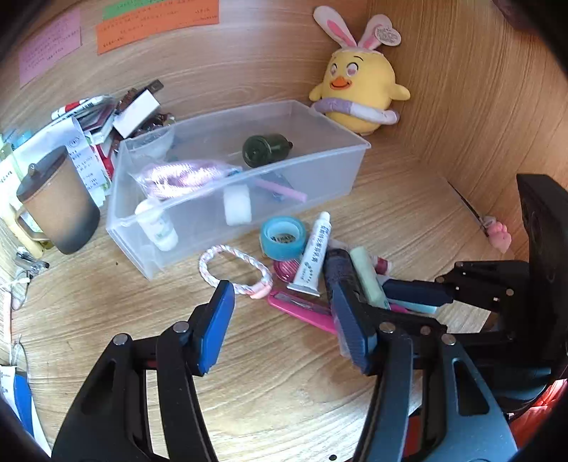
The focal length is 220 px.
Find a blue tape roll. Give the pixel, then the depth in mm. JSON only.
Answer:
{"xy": [282, 236], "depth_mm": 191}

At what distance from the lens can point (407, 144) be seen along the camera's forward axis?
1.219ft

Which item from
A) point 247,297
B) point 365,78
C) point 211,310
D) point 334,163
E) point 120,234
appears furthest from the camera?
point 365,78

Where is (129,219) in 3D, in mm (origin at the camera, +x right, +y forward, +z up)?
(-109, 126, 8)

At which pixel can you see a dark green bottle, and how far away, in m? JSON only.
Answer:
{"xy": [266, 149], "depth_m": 0.268}

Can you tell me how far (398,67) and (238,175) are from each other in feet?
1.336

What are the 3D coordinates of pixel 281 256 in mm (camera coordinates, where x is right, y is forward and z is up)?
(-2, 181, -22)

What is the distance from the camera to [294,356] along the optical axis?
0.479 feet

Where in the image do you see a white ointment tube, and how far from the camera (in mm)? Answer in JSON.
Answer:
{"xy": [314, 256], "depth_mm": 171}

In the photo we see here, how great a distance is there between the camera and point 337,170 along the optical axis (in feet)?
0.712

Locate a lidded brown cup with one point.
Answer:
(60, 206)

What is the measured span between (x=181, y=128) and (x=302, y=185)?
17.6cm

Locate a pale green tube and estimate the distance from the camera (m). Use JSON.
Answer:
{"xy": [369, 281], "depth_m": 0.160}

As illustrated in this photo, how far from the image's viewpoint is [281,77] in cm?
35.5

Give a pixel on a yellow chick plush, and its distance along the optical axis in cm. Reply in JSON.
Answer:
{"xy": [359, 89], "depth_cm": 29.4}

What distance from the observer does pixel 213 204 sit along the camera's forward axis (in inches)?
6.43

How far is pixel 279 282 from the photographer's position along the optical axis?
187mm

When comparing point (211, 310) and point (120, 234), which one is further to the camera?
point (120, 234)

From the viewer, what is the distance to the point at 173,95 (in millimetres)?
288

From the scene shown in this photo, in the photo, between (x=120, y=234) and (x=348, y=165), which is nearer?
(x=120, y=234)

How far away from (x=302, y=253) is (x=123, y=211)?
0.159m

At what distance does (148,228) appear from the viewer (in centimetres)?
14.1

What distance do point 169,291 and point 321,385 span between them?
5.90 inches
